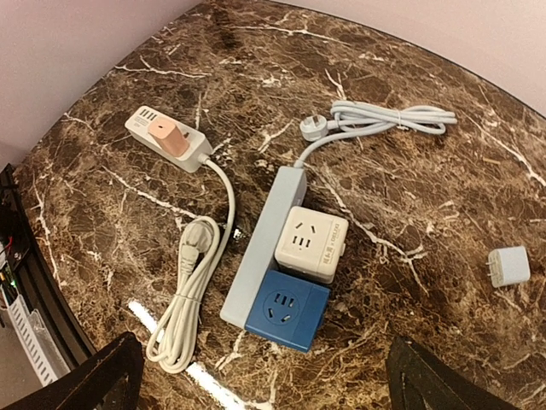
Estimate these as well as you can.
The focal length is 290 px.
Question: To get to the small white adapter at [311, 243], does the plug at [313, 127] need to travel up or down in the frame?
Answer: down

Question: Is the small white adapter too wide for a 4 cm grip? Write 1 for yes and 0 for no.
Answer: 1

